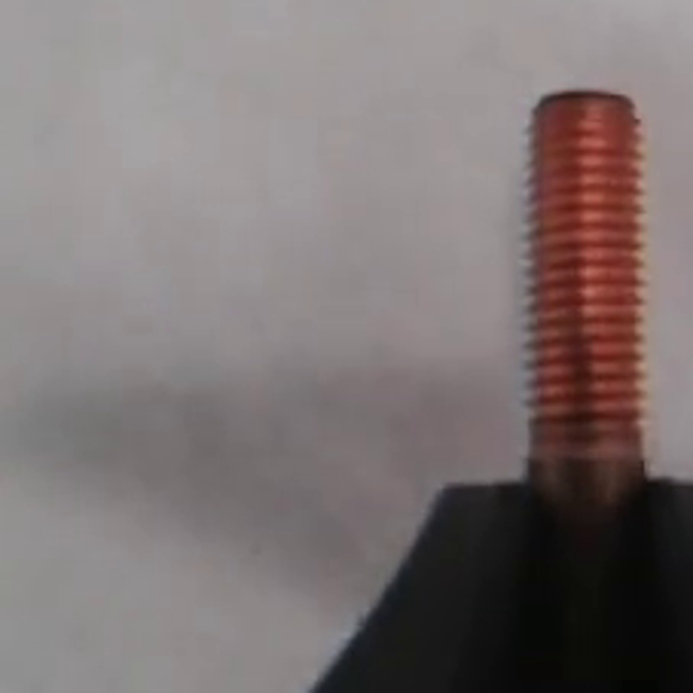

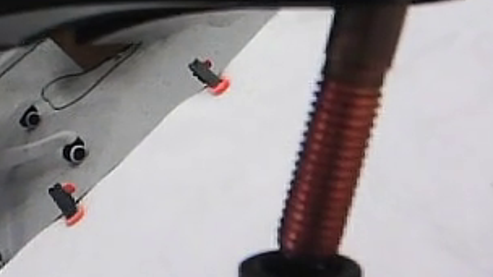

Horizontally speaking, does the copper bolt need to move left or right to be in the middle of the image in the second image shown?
left
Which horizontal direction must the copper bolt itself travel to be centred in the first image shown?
left
